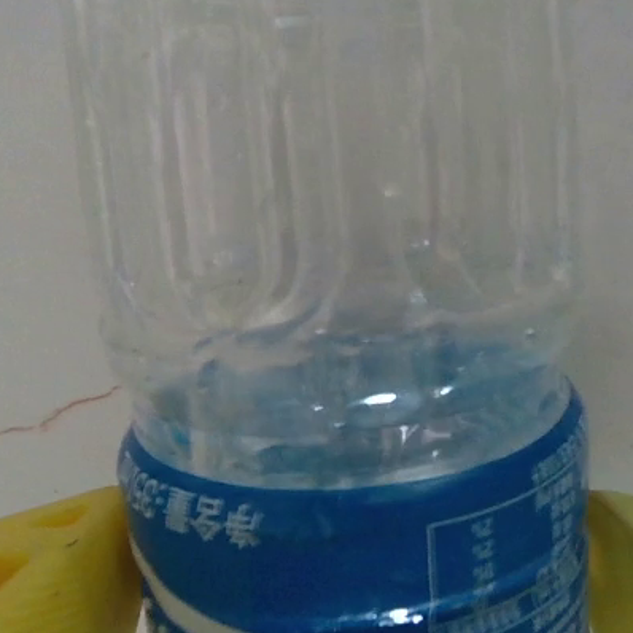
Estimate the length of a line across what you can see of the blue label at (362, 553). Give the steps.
Real span ≈ 5.6 cm
Edge pixels: (141, 572), (584, 535)
Apparent span = √((584 - 141)² + (572 - 535)²) = 445 px
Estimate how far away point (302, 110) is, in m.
0.113
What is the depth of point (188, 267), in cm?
11.6
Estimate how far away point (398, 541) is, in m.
0.066
